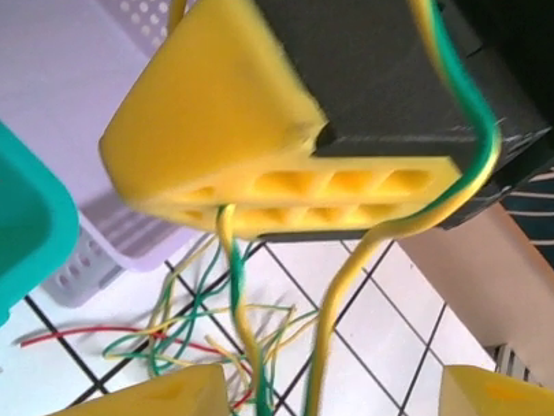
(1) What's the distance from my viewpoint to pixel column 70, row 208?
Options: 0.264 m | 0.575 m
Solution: 0.264 m
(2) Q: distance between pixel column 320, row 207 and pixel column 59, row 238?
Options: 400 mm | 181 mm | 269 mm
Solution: 181 mm
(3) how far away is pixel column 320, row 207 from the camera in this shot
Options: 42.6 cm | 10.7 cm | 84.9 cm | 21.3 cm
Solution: 10.7 cm
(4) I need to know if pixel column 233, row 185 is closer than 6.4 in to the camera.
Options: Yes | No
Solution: Yes
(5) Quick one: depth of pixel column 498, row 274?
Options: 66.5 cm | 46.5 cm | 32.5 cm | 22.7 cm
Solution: 66.5 cm
